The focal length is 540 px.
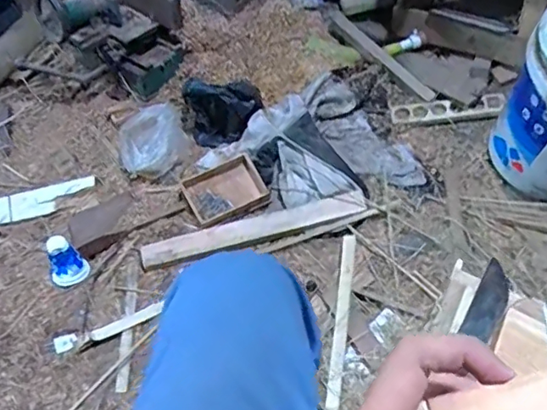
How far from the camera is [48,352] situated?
0.949 meters

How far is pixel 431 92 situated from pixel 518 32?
0.239 m

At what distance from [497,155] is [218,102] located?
0.635 m

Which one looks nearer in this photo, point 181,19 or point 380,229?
point 380,229

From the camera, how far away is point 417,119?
1312 mm

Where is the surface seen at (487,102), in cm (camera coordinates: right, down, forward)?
(51.4, -24.6, 127.8)

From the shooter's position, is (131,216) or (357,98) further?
(357,98)

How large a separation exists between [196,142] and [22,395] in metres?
0.623

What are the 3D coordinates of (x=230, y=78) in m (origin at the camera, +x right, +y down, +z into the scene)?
(-0.107, -0.313, 1.322)

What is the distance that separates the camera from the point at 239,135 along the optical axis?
121.0 centimetres

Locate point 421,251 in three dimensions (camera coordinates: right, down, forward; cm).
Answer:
(28.9, 9.0, 103.6)

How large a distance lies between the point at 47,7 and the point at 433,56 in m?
0.963

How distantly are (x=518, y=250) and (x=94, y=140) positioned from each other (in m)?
0.968

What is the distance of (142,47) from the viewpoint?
1316 mm

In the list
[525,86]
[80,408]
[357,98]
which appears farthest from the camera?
[357,98]

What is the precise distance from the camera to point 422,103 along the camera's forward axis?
1.342m

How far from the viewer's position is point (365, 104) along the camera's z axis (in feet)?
4.227

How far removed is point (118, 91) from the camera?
1356mm

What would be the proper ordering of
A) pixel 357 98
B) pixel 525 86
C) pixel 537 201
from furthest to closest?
1. pixel 357 98
2. pixel 537 201
3. pixel 525 86

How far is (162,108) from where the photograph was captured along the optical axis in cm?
123.0

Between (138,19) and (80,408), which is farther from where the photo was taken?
(138,19)

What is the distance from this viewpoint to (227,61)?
1.323 metres

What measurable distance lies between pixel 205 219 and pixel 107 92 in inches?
19.45
